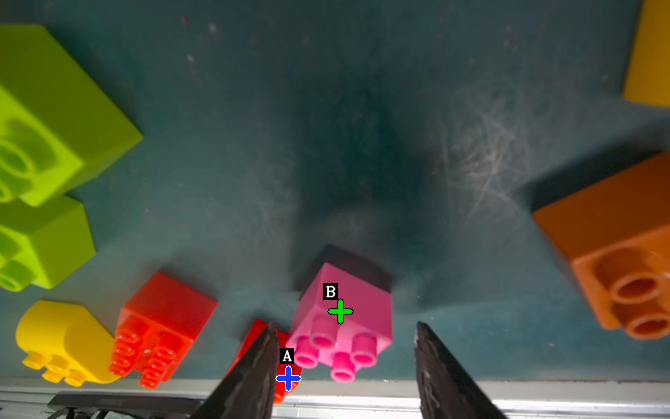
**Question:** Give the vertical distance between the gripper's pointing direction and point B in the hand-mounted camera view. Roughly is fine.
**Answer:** 2cm up.

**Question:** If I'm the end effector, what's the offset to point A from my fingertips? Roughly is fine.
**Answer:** 2cm to the left, then 3cm down, then 0cm forward.

